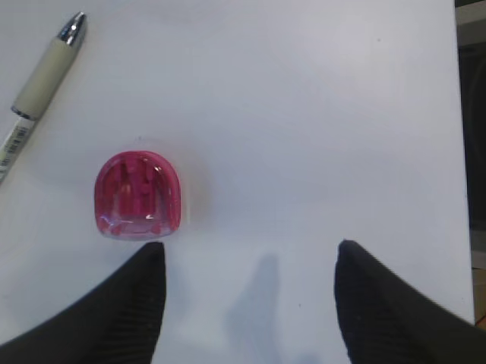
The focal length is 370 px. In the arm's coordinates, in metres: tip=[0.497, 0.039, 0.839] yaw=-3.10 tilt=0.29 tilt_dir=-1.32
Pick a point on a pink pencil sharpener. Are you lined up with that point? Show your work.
Pink pencil sharpener: at (137, 189)
Where the gripper would land: (257, 222)
Offset right in the picture ~ -0.054 m
Offset up in the picture ~ 0.018 m
Picture right, in the arm's axes = (cos(yaw), sin(yaw)) = (cos(-3.10), sin(-3.10)) = (-0.999, -0.042)
Picture up, in the arm's axes = (-sin(yaw), cos(yaw)) = (0.042, -0.999)
Move = offset right * picture right + offset up * picture up = -0.054 * (-0.999, -0.042) + 0.018 * (0.042, -0.999) = (0.055, -0.016) m
Target = tip + move = (0.497, 0.039) + (0.055, -0.016) = (0.552, 0.023) m
Distance to move = sqrt(0.055**2 + (-0.016)**2) = 0.057 m
Lined up (within 0.02 m)? 0.057 >= 0.02, so no
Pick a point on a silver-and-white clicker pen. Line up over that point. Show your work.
Silver-and-white clicker pen: at (36, 95)
Where the gripper would land: (257, 222)
Offset right in the picture ~ -0.103 m
Offset up in the picture ~ 0.061 m
Picture right, in the arm's axes = (cos(yaw), sin(yaw)) = (cos(-3.10), sin(-3.10)) = (-0.999, -0.042)
Picture up, in the arm's axes = (-sin(yaw), cos(yaw)) = (0.042, -0.999)
Move = offset right * picture right + offset up * picture up = -0.103 * (-0.999, -0.042) + 0.061 * (0.042, -0.999) = (0.105, -0.057) m
Target = tip + move = (0.497, 0.039) + (0.105, -0.057) = (0.602, -0.018) m
Distance to move = sqrt(0.105**2 + (-0.057)**2) = 0.119 m
Already lined up (within 0.02 m)? 0.119 >= 0.02, so no
